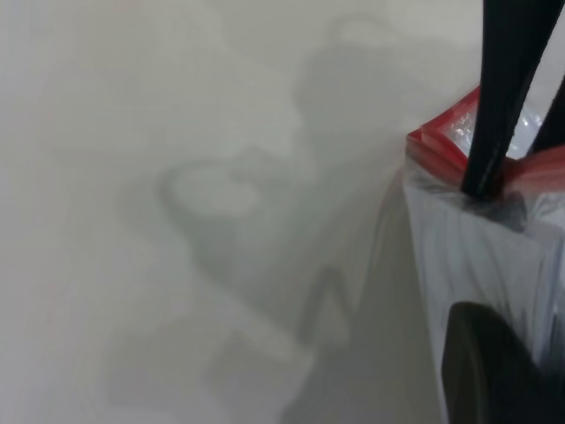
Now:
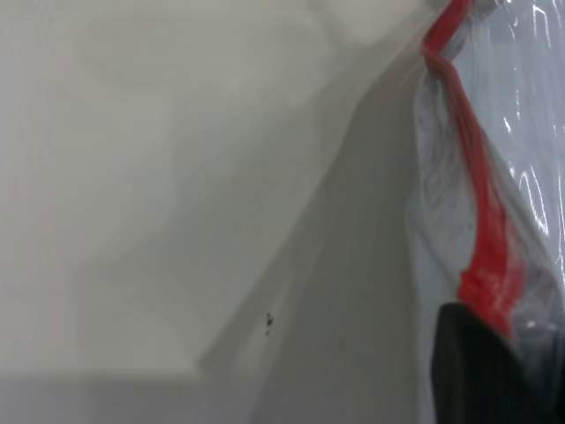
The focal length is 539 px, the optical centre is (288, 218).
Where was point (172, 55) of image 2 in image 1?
[168, 311]
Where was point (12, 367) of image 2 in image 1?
out of view
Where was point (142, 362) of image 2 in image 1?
out of view
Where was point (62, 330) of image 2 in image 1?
out of view
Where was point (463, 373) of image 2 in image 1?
on the gripper
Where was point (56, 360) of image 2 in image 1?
out of view
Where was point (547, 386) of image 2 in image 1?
on the gripper
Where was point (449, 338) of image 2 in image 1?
on the gripper
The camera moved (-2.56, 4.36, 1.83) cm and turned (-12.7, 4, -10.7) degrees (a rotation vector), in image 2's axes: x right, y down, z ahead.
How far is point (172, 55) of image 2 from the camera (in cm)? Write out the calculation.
Same point in image 1: (168, 311)
Lens distortion: small
With the camera's turn undone = (168, 311) rotated by (12.7, -4, 10.7) degrees = (125, 164)
Parallax in y = 164 − 55 = 109 px
Pixels from centre = 164 − 218 = -54 px
Depth = (focal length × move down − pixels from centre × move ahead) ÷ parallax = (539 × 4.36 − (-54) × 1.83) ÷ 109 = (2350.04 − (-98.82)) ÷ 109 = 2448.86 ÷ 109 = 22.5 cm
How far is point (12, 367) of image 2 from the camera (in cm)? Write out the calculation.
Same point in image 1: out of view, so can't triangulate
Depth by eye ≈ 17.2 cm
